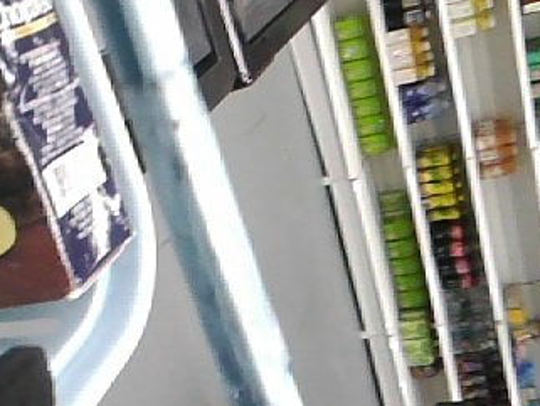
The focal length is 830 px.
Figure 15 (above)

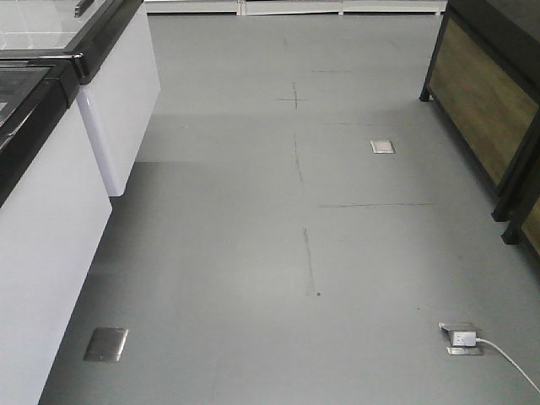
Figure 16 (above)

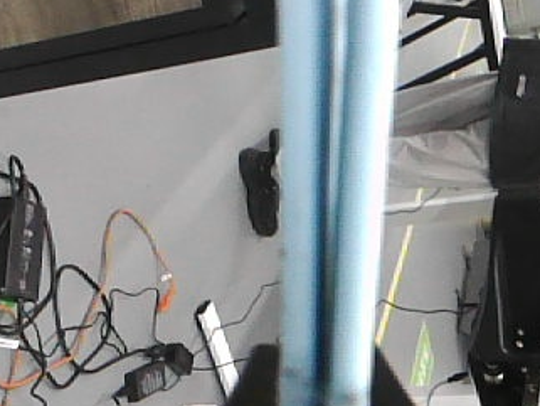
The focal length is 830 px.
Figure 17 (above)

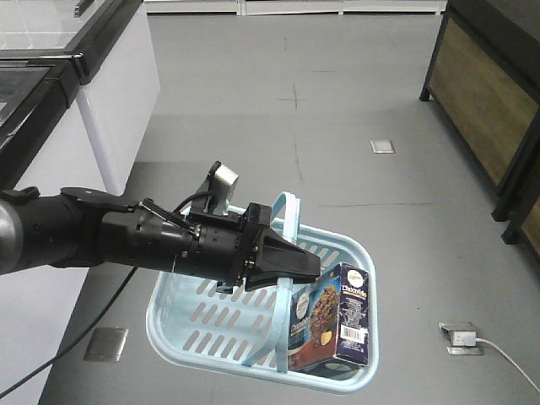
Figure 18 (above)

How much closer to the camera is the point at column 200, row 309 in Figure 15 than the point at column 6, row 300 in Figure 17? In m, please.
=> 1.314 m
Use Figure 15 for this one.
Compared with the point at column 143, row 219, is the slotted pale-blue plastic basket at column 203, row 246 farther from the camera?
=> no
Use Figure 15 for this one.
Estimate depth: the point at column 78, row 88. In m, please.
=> 0.272 m
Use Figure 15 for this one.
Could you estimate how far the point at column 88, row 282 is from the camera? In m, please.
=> 0.267 m
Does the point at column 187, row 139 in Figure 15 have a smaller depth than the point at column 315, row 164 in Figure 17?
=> no
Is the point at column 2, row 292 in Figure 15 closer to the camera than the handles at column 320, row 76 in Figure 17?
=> no
